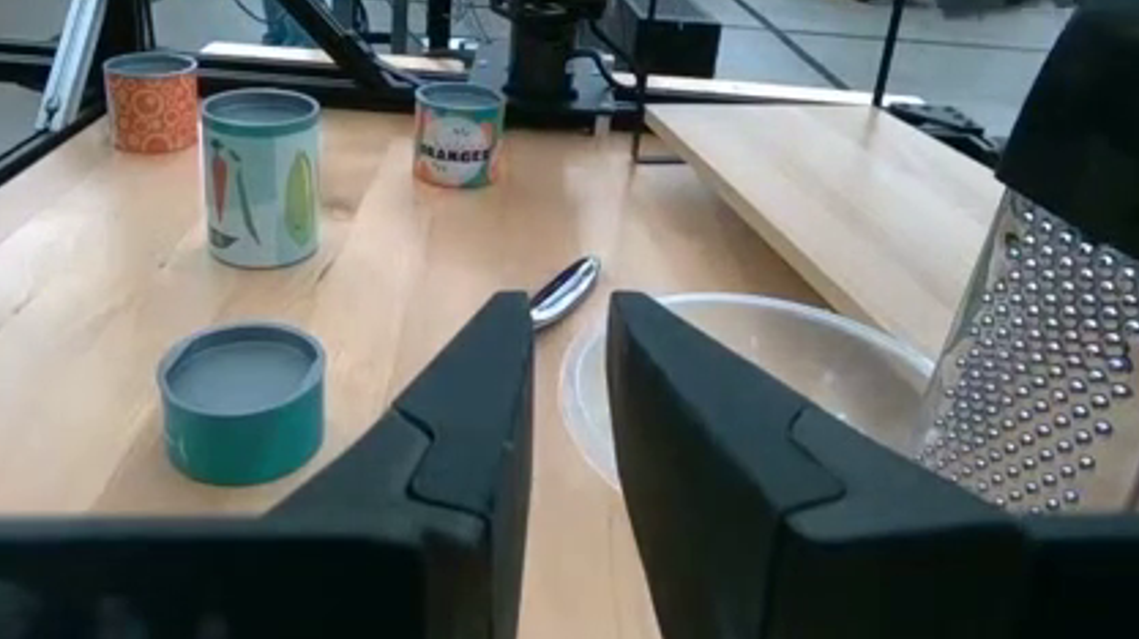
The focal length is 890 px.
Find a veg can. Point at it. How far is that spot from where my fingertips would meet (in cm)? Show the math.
Where the fingertips would meet: at (578, 342), depth ≈ 10.9 cm
Veg can: at (263, 121), depth ≈ 49.8 cm
Forward = object depth − fingertip depth = 49.8 − 10.9 = 38.9 cm
Right of the fingertips ≈ -13.9 cm
Down from the fingertips ≈ -5.8 cm
Distance = √(forward² + right² + down²) = √(38.9² + (-13.9)² + (-5.8)²) = 41.7 cm
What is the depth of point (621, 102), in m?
0.76
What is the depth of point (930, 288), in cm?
42.5
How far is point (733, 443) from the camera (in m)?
0.07
